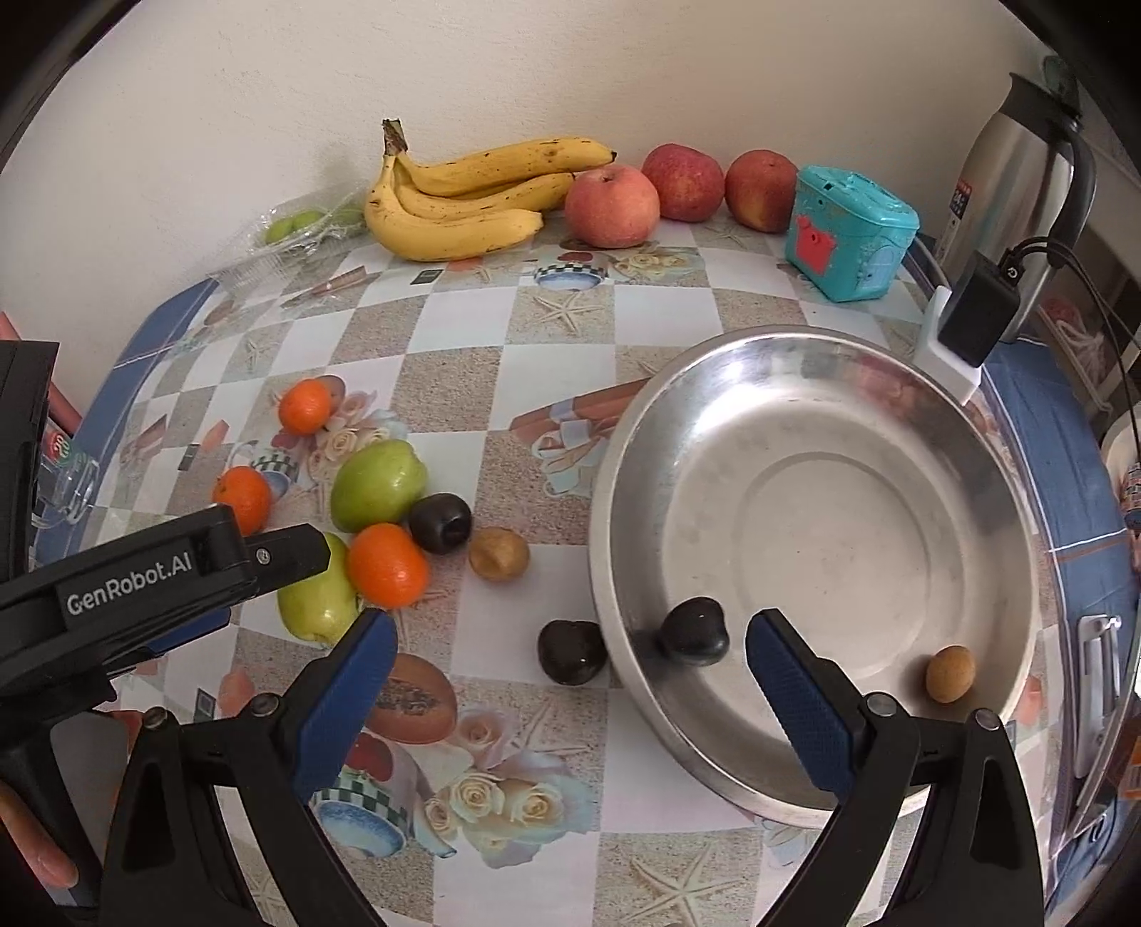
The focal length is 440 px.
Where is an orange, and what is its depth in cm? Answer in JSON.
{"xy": [390, 571], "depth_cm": 16.3}
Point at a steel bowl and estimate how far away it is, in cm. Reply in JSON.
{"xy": [794, 471], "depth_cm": 19.9}
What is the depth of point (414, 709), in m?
0.162
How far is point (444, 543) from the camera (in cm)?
18.3
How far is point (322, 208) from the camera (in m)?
0.362
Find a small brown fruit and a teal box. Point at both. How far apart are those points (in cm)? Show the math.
Small brown fruit: at (497, 555), depth: about 17.0 cm
Teal box: at (849, 233), depth: about 20.8 cm
Gap in the image plane: about 29.1 cm
Depth gap = 20.8 - 17.0 = 3.8 cm
Total distance = sqrt(gap in the image plane^2 + depth gap^2) = sqrt(29.1^2 + 3.8^2) = 29.3 cm
